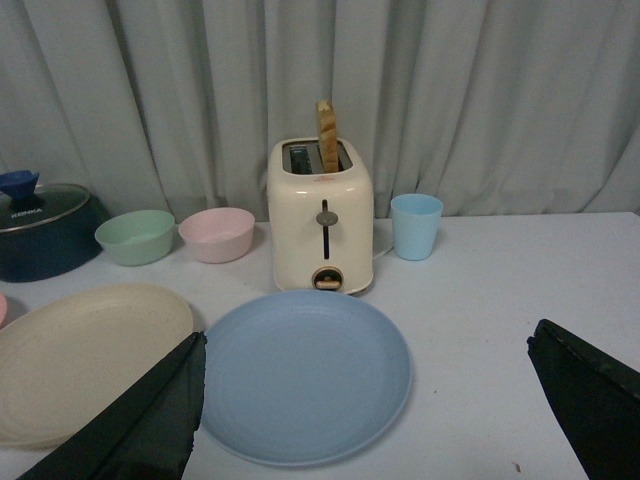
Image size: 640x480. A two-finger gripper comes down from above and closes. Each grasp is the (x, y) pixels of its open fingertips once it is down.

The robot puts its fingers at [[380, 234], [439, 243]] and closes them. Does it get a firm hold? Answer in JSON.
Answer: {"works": false, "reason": "misses"}

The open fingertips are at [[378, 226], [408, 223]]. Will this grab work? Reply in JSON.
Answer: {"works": true}

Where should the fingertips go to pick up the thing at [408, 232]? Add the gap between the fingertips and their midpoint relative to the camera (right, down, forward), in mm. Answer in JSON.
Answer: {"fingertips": [[385, 227], [446, 231]], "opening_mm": 88, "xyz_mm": [142, -22, 590]}

